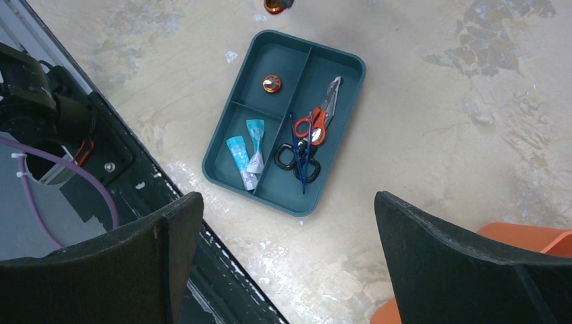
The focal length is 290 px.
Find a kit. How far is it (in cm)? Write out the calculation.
Position in the image: (289, 108)
Opposite edges: (254, 199), (313, 43)
Span in pixels = √((313 − 254)² + (199 − 43)²) = 167 px
Physical span ≈ 21.6 cm
Distance from the camera = focal length × physical span ÷ span in pixels = 290 × 21.6 ÷ 167 = 37.5 cm
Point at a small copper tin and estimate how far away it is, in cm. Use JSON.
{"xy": [272, 82], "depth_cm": 39.7}
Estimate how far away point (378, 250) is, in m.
0.37
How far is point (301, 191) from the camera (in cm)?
38.4
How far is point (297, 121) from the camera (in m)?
0.39
